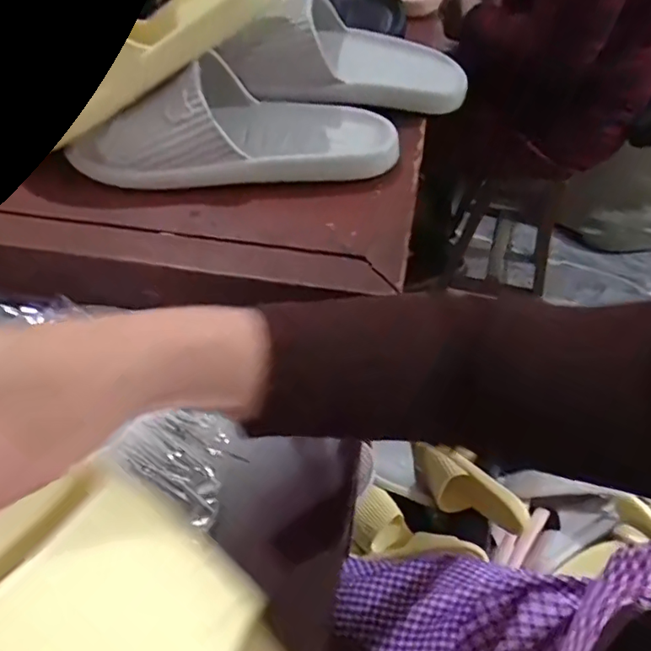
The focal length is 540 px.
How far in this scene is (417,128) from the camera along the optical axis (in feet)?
1.64

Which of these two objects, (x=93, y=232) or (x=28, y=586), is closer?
(x=28, y=586)

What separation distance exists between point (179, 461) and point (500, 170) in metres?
1.25

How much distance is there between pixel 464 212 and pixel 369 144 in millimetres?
1130

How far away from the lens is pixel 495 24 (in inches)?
39.89

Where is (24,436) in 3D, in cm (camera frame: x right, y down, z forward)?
(-10.2, 3.8, 18.3)

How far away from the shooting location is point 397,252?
0.40 meters

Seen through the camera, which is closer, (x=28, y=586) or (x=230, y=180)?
(x=28, y=586)

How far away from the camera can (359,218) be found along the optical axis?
41.5 centimetres

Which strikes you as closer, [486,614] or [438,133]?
[486,614]

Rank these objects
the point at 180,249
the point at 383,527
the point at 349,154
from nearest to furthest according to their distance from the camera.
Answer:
the point at 180,249 → the point at 349,154 → the point at 383,527

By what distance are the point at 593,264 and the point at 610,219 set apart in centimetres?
13.8

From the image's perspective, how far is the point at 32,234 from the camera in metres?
0.40

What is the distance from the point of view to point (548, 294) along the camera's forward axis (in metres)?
1.56

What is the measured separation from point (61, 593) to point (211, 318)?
0.11 metres

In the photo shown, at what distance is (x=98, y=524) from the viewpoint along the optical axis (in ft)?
0.63

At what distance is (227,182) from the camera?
0.44 meters

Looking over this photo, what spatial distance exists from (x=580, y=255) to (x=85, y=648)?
1.72 metres

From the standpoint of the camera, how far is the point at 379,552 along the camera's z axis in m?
1.03

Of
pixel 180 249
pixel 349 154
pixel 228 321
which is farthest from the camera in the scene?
pixel 349 154

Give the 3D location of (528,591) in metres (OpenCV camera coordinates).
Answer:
(0.166, 0.218, 0.442)

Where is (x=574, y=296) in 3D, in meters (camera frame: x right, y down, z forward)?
(0.720, -0.084, 1.559)

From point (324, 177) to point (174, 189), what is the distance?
12.3 centimetres
